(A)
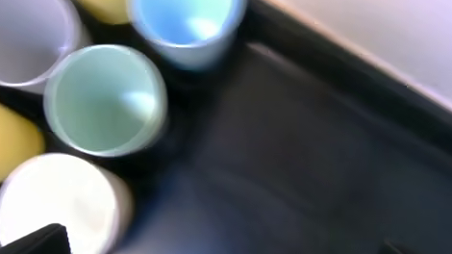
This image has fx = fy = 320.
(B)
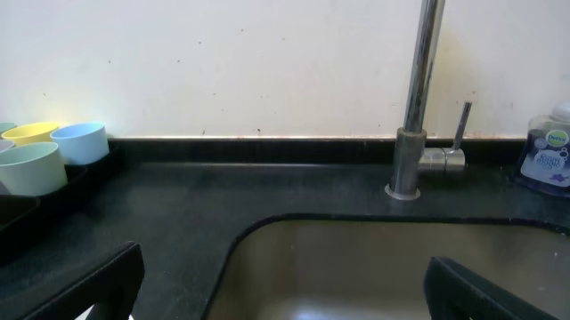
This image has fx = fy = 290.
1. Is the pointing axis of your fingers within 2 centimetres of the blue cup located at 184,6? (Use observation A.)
No
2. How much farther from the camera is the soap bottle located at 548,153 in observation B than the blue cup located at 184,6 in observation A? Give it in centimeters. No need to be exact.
12
